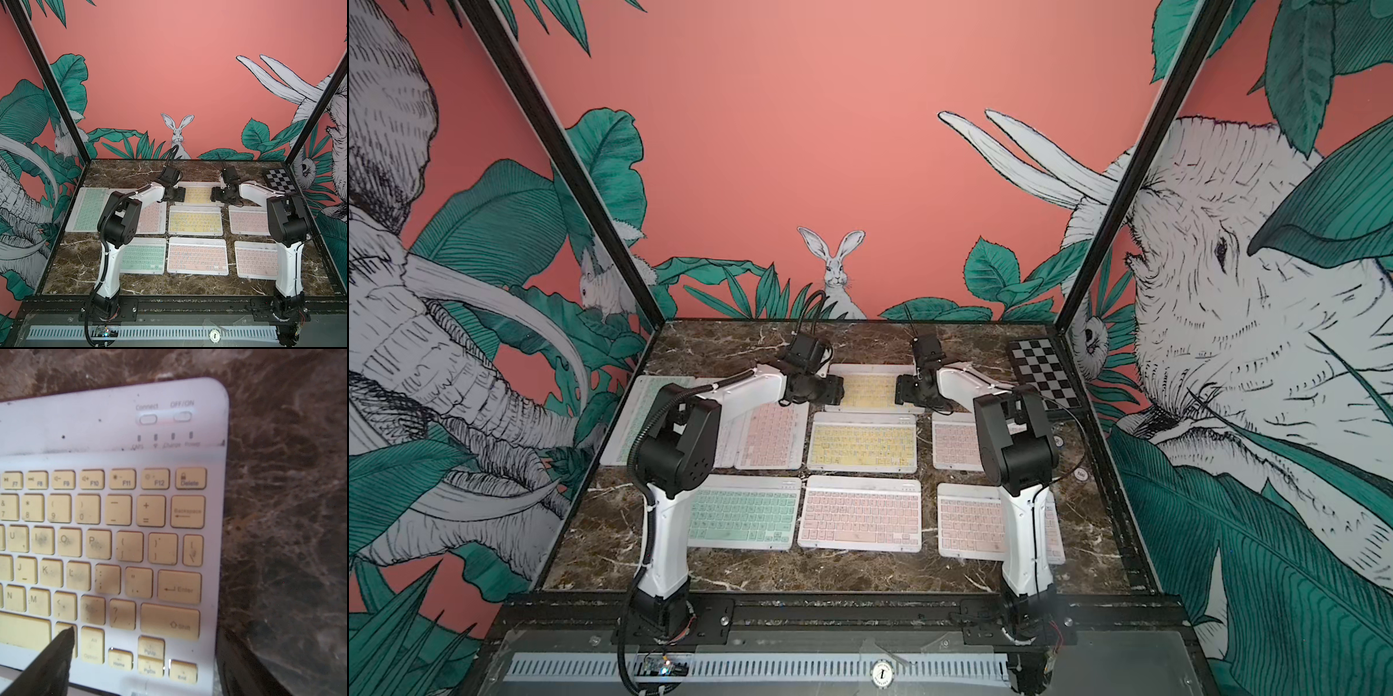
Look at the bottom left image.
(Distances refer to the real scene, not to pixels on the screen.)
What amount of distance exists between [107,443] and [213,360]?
0.06m

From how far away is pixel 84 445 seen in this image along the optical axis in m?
0.10

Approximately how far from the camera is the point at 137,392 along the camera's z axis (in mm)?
96

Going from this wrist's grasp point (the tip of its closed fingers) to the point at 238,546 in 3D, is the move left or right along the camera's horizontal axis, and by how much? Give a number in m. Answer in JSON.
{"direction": "right", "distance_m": 0.044}

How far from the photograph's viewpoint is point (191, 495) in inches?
3.68

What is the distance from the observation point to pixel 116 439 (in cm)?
9.5

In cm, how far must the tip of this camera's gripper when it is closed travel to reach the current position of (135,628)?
0.6

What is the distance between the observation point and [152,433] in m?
0.09

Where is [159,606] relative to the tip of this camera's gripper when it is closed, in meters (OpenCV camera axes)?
(0.007, -0.014, 0.002)

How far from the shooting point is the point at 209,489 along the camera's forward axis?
0.307ft

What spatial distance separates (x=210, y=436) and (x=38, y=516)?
9.6 centimetres

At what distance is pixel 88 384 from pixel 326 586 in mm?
147

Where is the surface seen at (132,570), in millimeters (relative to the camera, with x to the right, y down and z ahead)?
(-21, 23, 95)

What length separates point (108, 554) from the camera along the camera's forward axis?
0.10 m

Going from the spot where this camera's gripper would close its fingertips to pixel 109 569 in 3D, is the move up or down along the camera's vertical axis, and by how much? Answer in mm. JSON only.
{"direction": "up", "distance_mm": 30}

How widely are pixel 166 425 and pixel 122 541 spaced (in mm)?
56

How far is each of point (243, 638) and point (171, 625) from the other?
0.04 metres

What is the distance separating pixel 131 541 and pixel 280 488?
0.234 feet

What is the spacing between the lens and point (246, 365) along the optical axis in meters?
0.10

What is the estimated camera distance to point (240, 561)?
9.8 centimetres

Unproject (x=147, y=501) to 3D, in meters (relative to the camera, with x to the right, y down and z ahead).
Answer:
(-0.013, -0.009, 0.094)

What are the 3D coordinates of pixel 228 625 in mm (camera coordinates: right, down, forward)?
(26, 47, 100)
